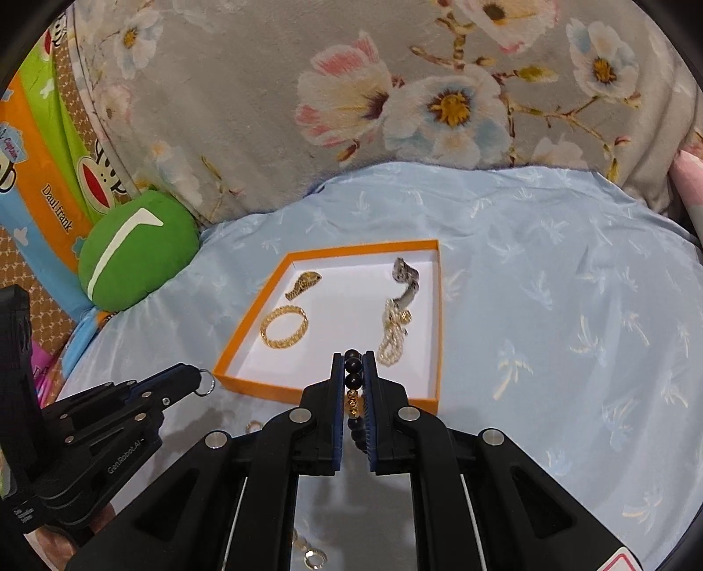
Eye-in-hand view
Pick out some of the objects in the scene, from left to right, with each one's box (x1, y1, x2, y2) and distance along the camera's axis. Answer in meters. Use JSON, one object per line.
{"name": "orange and white box", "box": [213, 239, 442, 414], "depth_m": 0.303}
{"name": "gold bangle", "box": [260, 305, 308, 349], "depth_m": 0.283}
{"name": "gold brooch", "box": [285, 271, 322, 301], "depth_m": 0.348}

